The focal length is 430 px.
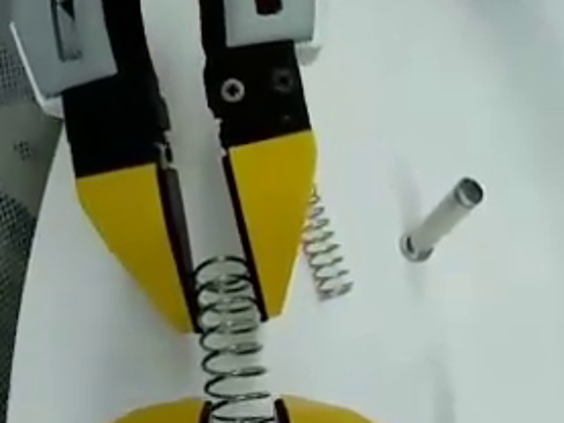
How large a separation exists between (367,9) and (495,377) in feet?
0.816

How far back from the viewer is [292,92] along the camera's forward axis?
3.87 inches

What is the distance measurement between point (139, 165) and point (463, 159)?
19.2 centimetres

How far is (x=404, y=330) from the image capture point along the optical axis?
0.606 feet

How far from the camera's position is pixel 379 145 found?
0.228m

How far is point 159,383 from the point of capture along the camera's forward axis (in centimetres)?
16.4

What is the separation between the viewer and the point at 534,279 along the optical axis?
20.2 centimetres

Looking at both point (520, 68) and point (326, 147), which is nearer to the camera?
point (326, 147)

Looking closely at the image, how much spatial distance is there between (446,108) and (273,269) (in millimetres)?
191

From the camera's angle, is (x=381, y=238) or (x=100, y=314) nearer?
(x=100, y=314)

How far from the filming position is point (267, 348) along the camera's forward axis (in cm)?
17.5

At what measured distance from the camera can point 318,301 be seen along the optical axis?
0.613 ft

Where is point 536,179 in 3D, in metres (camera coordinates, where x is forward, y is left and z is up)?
(0.232, -0.157, 0.019)

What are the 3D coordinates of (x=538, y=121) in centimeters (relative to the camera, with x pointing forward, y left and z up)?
(25.5, -17.8, 6.1)

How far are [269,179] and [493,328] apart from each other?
0.153 m

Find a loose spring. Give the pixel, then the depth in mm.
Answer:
[328,245], 198 mm

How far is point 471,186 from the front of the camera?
6.00 inches

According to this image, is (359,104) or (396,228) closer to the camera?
(396,228)
